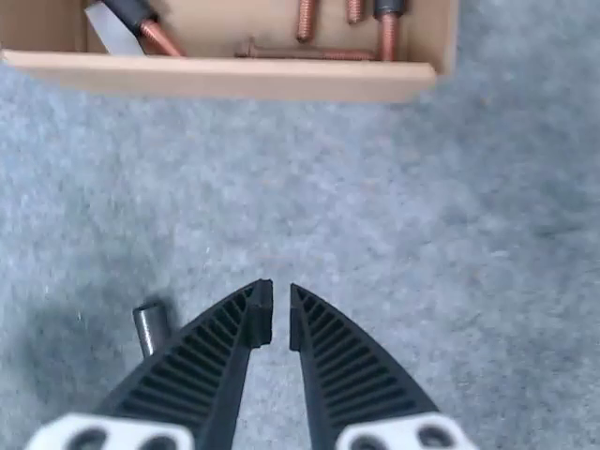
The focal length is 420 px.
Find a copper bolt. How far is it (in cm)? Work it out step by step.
Location: (248, 49)
Opposite edges: (239, 47), (373, 54)
Apparent size = √((373 - 239)² + (54 - 47)²) = 134 px
Actual size ≈ 7.5 cm
Depth = focal length × actual size / apparent size = 420 × 7.5 / 134 = 23.5 cm
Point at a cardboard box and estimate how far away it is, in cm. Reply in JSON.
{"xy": [49, 39], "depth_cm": 21.2}
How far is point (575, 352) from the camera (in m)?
0.250
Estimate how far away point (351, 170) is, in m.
0.244
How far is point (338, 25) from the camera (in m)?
0.236
